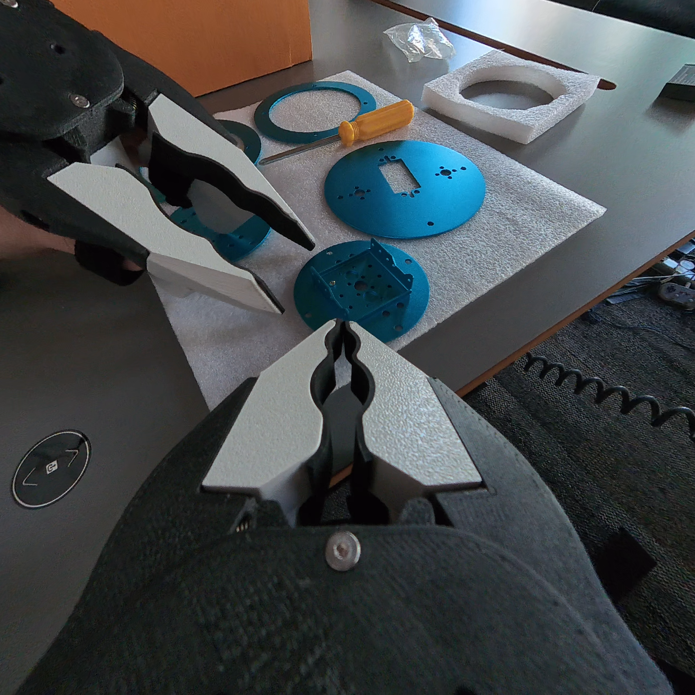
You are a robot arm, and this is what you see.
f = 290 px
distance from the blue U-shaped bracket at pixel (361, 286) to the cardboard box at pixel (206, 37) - 33.5 cm
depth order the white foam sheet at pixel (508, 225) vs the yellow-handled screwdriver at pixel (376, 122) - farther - the yellow-handled screwdriver
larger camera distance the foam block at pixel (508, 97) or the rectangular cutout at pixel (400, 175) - the foam block
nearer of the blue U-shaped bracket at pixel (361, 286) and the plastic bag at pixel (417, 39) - the blue U-shaped bracket
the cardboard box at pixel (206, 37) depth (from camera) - 29.4 cm
